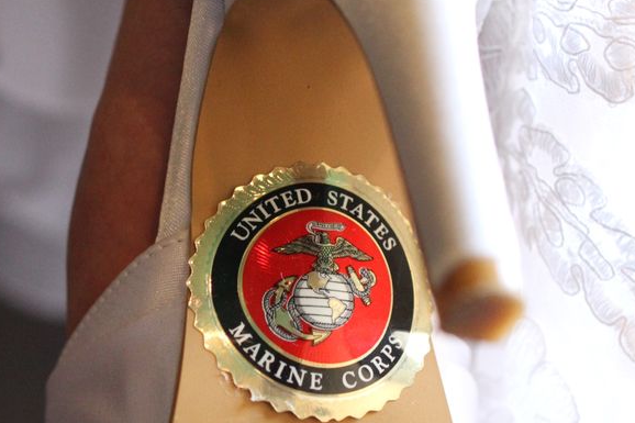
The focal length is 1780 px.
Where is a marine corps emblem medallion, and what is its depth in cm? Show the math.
Pixel: (312, 291)
Edges: (254, 180), (377, 408)
Apparent size = √((377 − 254)² + (408 − 180)²) = 259 px
True size ≈ 5.1 cm
Depth = focal length × true size ÷ apparent size = 1780 × 5.1 ÷ 259 = 35.1 cm
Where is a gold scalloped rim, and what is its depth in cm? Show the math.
Pixel: (258, 378)
Edges: (242, 184), (367, 412)
Apparent size = √((367 − 242)² + (412 − 184)²) = 260 px
True size ≈ 5.1 cm
Depth = focal length × true size ÷ apparent size = 1780 × 5.1 ÷ 260 = 34.9 cm
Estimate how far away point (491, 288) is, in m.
0.29
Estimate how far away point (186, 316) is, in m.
0.35
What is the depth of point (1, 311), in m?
0.47
